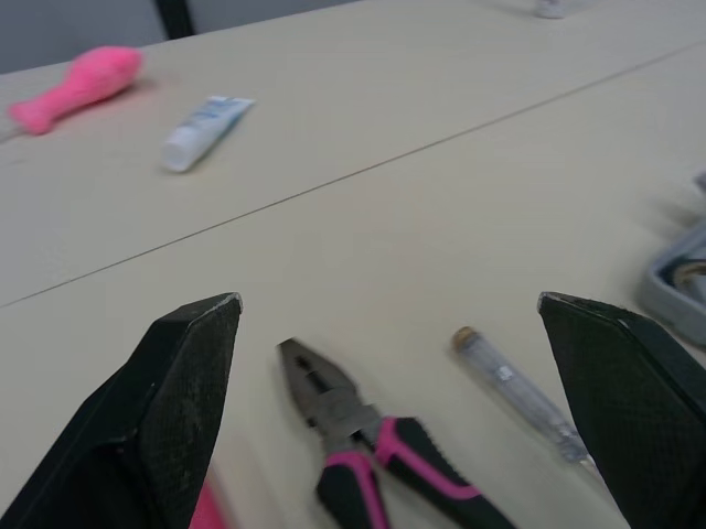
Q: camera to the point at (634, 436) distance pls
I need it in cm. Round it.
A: 7 cm.
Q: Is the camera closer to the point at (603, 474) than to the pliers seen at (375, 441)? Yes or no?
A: Yes.
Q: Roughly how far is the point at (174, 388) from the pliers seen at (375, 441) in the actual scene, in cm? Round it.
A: 12 cm.
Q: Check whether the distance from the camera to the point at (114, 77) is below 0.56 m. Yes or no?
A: Yes.
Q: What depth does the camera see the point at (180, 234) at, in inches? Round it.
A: 11 in.
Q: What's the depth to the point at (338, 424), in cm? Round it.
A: 17 cm.
